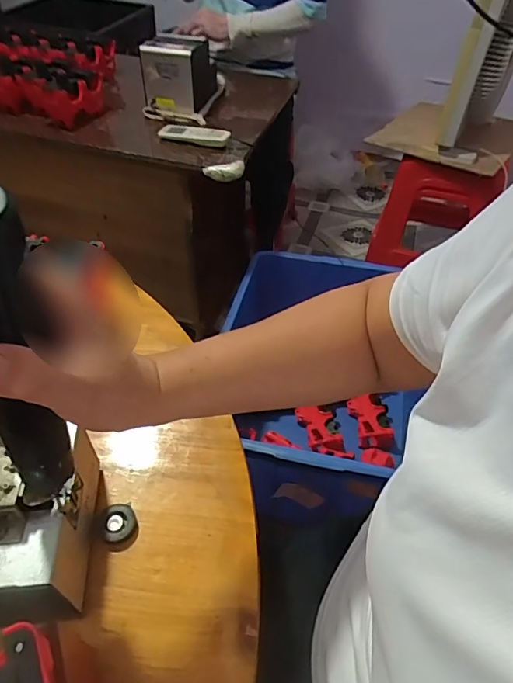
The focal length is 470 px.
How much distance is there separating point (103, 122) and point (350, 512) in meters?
1.09

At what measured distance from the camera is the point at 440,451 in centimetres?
21.0

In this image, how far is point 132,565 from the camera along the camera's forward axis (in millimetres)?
370

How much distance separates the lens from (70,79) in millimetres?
1076

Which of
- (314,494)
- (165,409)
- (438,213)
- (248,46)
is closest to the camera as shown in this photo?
(165,409)

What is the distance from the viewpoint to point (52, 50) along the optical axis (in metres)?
1.20

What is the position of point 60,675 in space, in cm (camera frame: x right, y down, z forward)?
(-10.2, 17.3, 24.2)

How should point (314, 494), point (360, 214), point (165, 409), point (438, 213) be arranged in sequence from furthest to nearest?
point (360, 214), point (438, 213), point (314, 494), point (165, 409)

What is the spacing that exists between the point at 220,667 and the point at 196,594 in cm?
5.1

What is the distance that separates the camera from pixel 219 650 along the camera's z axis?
0.33 m

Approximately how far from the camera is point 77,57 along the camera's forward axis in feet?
3.85

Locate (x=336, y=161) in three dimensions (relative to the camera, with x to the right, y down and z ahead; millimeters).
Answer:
(383, -870, 2249)

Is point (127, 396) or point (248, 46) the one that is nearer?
point (127, 396)

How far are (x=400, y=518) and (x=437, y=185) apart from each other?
1356 millimetres

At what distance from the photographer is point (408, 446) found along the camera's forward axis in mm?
222

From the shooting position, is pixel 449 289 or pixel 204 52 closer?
pixel 449 289

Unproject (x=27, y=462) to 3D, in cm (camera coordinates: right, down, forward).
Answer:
(-13.2, 7.0, 27.0)

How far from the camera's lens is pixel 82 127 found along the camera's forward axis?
109.9cm

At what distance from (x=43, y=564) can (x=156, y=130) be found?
1.06 metres

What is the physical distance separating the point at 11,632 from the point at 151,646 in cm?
12.3

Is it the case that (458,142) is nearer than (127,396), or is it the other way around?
(127,396)

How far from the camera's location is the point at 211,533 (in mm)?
388

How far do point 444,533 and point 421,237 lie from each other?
216.9 centimetres
